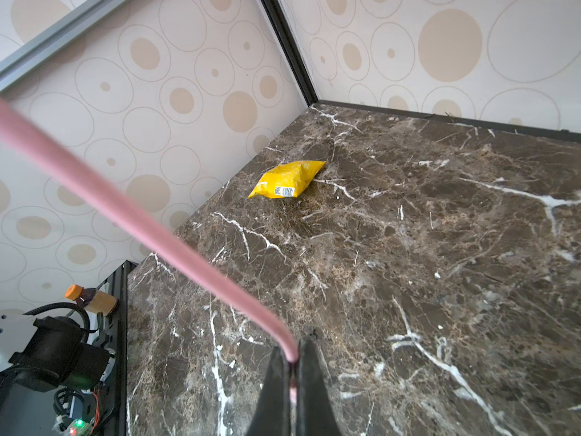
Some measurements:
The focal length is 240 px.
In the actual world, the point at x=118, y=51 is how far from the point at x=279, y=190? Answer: 46.9 centimetres.
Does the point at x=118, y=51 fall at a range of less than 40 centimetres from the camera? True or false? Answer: False.
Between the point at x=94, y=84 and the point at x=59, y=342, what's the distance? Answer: 48.7 centimetres.
